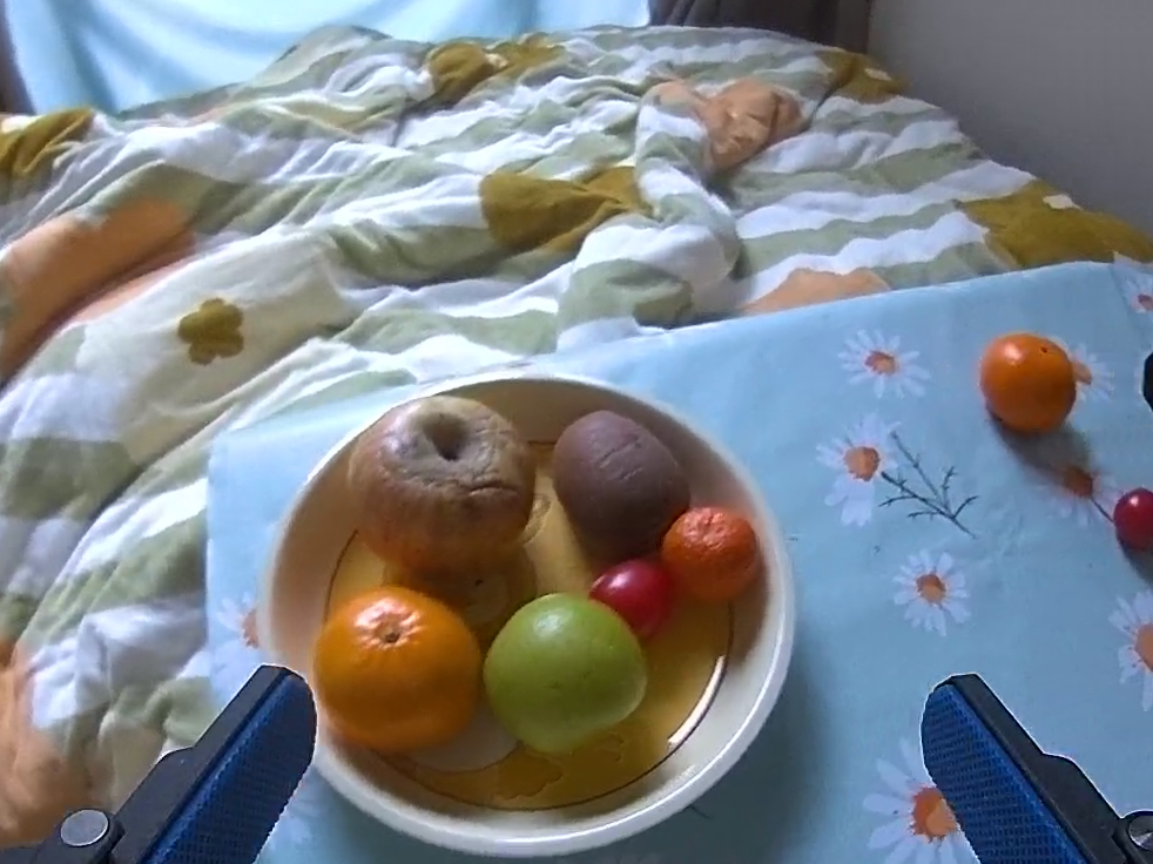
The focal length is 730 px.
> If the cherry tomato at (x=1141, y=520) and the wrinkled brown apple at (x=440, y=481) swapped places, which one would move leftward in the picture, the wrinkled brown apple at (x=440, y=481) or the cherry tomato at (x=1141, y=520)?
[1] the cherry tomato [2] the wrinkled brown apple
1
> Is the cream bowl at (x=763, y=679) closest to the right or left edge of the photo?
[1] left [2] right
2
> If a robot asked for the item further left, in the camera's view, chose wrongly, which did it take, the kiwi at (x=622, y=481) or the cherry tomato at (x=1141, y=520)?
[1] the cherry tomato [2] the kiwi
1
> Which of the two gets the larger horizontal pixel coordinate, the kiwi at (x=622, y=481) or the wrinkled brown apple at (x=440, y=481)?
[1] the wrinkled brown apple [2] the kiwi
2
